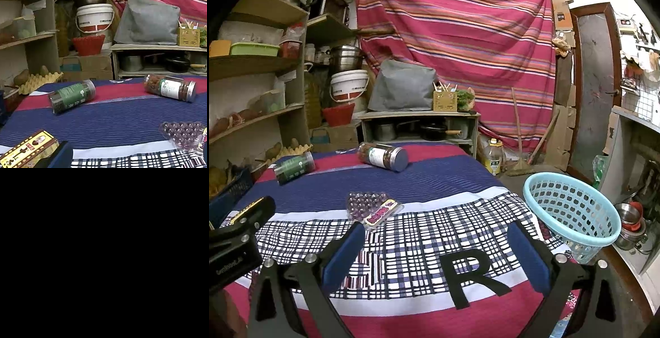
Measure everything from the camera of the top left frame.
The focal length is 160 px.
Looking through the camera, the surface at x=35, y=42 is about 99.9cm away.
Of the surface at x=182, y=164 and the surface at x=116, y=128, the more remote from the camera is the surface at x=116, y=128.
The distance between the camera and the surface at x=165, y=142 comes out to 25.5cm.
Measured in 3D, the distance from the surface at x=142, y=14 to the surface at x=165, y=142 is 98.7cm.
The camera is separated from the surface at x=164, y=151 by 23.7cm.
